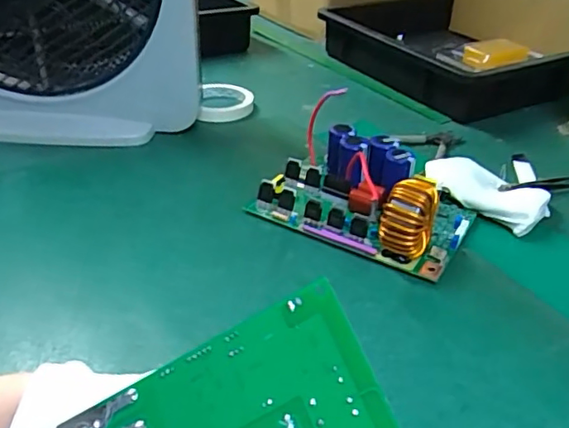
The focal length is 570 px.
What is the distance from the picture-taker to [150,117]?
68.9 centimetres

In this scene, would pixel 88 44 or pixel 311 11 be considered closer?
pixel 88 44

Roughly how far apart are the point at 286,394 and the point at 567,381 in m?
0.25

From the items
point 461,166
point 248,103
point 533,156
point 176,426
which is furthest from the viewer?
point 248,103

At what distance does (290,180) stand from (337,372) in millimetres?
362

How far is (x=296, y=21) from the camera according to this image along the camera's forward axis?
117.7 cm

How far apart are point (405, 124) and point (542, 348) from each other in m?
0.40

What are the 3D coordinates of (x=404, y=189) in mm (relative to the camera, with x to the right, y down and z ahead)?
(101, -21, 473)

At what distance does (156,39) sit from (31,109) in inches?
6.69

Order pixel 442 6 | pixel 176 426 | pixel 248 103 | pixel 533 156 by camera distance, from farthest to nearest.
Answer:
1. pixel 442 6
2. pixel 248 103
3. pixel 533 156
4. pixel 176 426

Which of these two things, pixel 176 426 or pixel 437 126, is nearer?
pixel 176 426

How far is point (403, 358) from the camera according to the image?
410 mm

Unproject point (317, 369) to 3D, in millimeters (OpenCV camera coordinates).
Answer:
(14, 64, 239)

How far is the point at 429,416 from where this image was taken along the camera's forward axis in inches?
14.62

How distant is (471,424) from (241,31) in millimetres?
744

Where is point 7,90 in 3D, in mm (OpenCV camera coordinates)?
(-320, -143, 663)

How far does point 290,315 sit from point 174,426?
66 millimetres

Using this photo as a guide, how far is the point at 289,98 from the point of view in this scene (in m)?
0.80

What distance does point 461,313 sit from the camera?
0.45 meters

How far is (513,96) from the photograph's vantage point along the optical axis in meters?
0.78

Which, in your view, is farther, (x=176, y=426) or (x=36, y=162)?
(x=36, y=162)

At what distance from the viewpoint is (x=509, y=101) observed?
0.78 metres

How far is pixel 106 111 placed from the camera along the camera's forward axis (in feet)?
2.24
